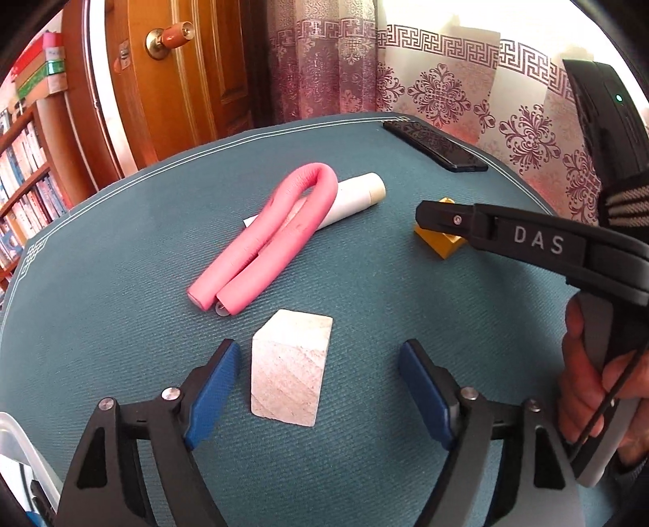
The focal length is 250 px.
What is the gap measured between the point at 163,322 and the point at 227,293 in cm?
5.3

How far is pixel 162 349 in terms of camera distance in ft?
0.386

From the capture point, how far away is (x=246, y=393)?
106 millimetres

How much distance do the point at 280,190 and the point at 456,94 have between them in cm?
45.7

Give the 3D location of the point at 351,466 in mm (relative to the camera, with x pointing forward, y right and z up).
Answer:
(84, 14, -82)

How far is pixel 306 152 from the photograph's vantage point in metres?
0.264

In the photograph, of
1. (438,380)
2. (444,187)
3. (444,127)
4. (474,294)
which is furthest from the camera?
(444,127)

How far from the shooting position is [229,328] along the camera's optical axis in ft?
0.416

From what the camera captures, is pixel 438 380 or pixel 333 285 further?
pixel 333 285

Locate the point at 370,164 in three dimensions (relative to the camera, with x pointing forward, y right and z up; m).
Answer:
(0.242, 0.055, 0.120)

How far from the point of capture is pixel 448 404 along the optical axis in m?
0.064

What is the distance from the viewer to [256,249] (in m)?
0.135

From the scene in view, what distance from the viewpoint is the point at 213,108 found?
0.470 metres

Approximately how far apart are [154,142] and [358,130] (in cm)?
35.0

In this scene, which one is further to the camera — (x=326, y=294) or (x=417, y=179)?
(x=417, y=179)

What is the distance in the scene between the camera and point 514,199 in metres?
0.212

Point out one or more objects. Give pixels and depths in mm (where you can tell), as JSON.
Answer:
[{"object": "teal table mat", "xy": [122, 284], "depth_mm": 147}, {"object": "brick", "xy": [444, 245], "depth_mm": 149}, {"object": "white tube", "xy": [357, 197], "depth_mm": 163}, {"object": "bent pink foam roller", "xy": [268, 239], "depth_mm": 138}, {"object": "clear plastic container", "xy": [16, 446]}, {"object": "white wooden block", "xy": [290, 365], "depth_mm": 94}]

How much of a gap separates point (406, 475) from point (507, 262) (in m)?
0.162
